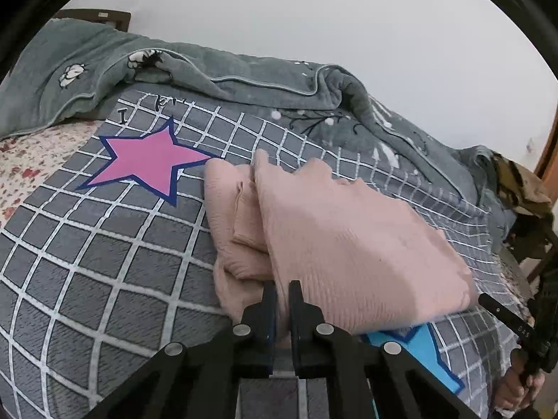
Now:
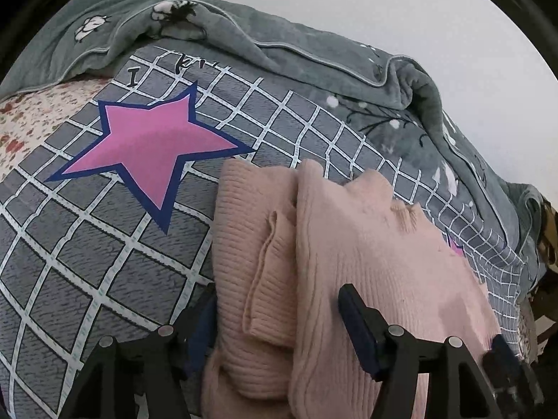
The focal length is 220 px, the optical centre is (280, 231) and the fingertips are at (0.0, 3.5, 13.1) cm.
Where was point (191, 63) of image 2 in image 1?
[166, 102]
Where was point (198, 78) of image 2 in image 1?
[173, 113]
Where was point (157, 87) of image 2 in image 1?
[143, 122]
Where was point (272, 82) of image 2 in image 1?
[228, 108]
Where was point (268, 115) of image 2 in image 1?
[228, 133]
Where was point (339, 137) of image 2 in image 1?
[285, 140]
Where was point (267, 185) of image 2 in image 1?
[235, 172]
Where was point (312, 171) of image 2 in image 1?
[262, 157]
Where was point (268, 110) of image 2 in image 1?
[228, 130]
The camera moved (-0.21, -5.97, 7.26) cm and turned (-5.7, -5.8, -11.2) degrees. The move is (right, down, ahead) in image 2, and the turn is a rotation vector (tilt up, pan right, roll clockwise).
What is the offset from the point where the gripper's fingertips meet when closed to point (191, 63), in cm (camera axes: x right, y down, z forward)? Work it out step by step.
Same point in image 1: (166, 102)
Lens distortion: too large to triangulate
Depth ≈ 18.9 cm
Right of the camera ≈ -10.8 cm
Down from the camera ≈ -20.1 cm
From the fingertips = (right, down, depth) - fingertips = (-10.8, -20.1, 18.9) - (0.0, 3.5, 13.1) = (-10.8, -23.6, 5.8) cm
Between the fingers? no
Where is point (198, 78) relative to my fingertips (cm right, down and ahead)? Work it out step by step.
Same point in image 1: (173, 113)
Lens distortion: too large to triangulate
Depth ≈ 19.7 cm
Right of the camera ≈ -9.6 cm
Down from the camera ≈ -17.8 cm
From the fingertips = (right, down, depth) - fingertips = (-9.6, -17.8, 19.7) - (0.0, 3.5, 13.1) = (-9.6, -21.3, 6.6) cm
Between the fingers? no
